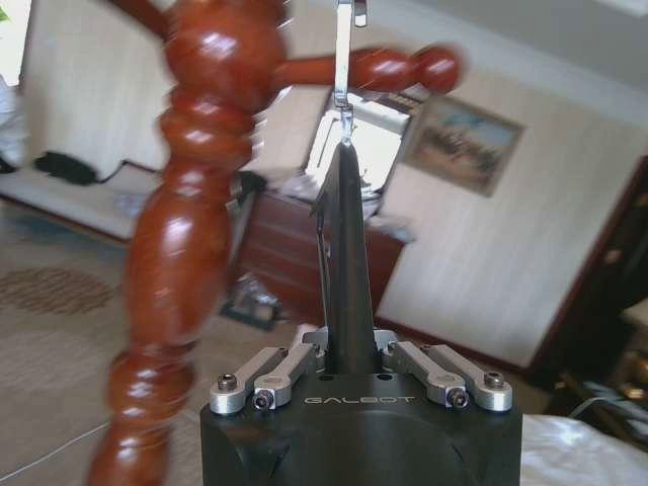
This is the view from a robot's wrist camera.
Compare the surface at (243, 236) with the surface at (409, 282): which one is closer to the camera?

The surface at (243, 236)

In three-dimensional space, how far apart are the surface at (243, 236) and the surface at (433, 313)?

About 1.82 m

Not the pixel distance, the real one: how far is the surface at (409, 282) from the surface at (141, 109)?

About 2.70 m

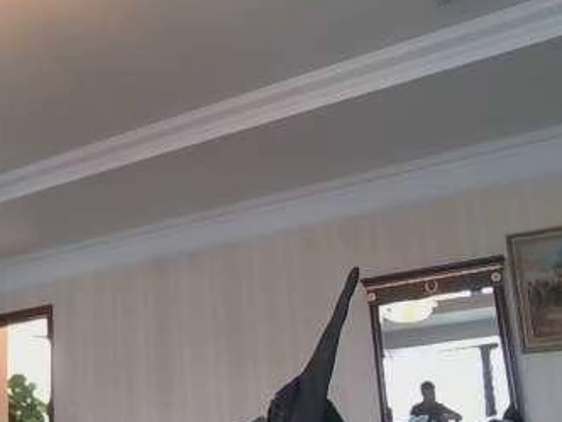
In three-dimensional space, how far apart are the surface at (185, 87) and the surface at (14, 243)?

About 2.24 m

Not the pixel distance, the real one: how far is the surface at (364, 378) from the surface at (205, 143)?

About 1.54 m

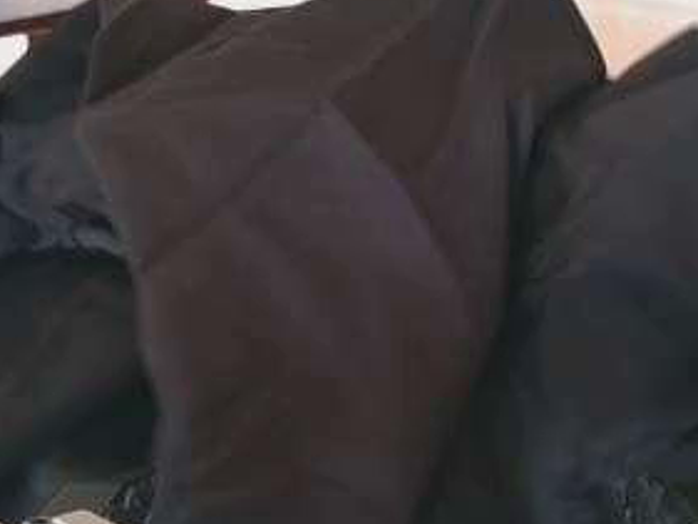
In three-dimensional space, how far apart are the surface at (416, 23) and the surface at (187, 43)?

About 0.12 m

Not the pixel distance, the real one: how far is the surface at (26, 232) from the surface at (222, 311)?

About 0.24 m

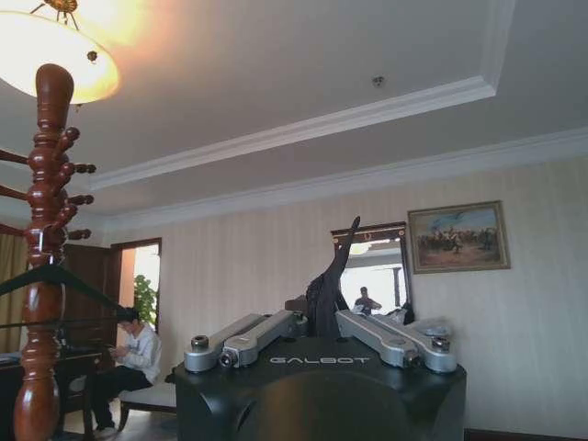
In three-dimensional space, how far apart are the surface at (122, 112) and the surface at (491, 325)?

About 3.50 m

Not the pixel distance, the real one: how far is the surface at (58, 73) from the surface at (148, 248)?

About 4.32 m

